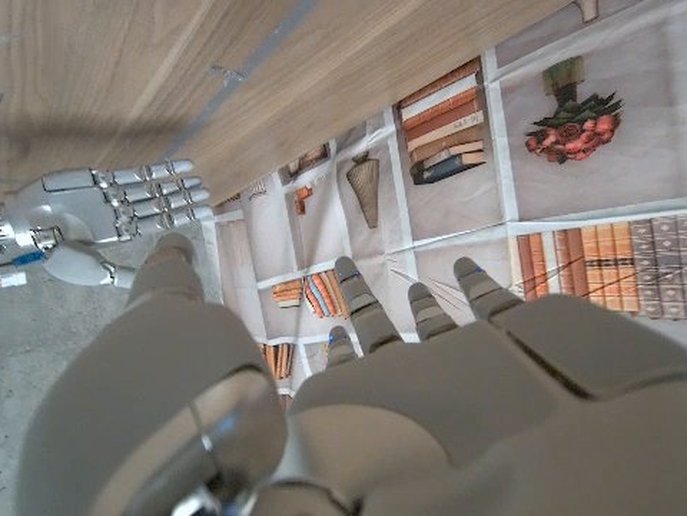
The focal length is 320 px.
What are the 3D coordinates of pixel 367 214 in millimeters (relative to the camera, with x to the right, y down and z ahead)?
(46, -79, 633)

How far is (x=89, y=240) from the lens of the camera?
1.175 feet

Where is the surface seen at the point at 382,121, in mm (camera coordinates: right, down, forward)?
(70, -225, 580)

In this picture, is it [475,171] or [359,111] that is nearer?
[475,171]

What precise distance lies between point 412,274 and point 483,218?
14.9cm

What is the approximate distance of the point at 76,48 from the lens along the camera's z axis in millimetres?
292

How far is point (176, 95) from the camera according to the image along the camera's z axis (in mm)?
393

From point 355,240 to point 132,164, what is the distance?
0.426 metres

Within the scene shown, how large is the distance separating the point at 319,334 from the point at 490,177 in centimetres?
48.9

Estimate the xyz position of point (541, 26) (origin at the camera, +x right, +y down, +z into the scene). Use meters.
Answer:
(0.248, -0.266, 0.415)

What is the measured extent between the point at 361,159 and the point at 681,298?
1.565ft

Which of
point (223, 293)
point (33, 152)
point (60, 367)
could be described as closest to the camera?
point (33, 152)

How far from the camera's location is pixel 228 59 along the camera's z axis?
35.4 centimetres

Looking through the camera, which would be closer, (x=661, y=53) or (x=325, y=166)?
(x=661, y=53)

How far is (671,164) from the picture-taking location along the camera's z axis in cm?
35.4

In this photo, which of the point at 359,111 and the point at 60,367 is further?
the point at 60,367

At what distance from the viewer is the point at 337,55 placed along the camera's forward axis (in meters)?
0.389

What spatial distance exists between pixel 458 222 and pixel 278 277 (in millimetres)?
500

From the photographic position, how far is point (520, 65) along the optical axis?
0.435 metres

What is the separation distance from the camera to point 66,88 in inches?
13.28

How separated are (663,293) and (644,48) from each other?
0.245 m

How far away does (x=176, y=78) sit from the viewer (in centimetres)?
36.2

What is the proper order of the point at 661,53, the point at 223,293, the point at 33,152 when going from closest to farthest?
1. the point at 661,53
2. the point at 33,152
3. the point at 223,293
